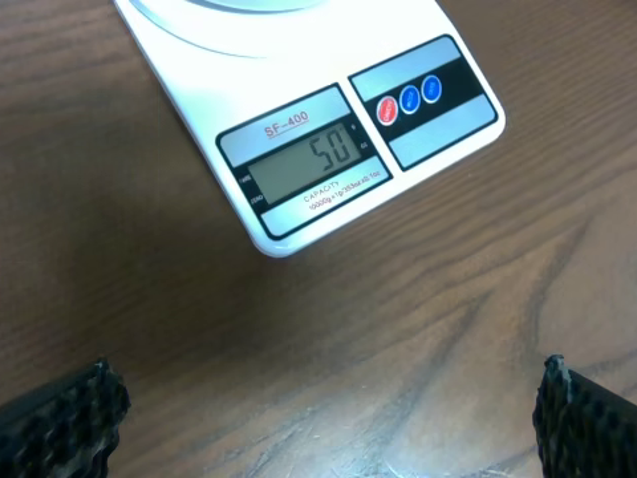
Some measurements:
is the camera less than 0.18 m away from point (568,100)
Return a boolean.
false
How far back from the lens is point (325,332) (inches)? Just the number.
7.8
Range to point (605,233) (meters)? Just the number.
0.232
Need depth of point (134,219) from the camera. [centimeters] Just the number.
20.1
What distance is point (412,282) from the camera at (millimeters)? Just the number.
209
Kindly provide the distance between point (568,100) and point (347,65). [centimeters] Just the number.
14.3
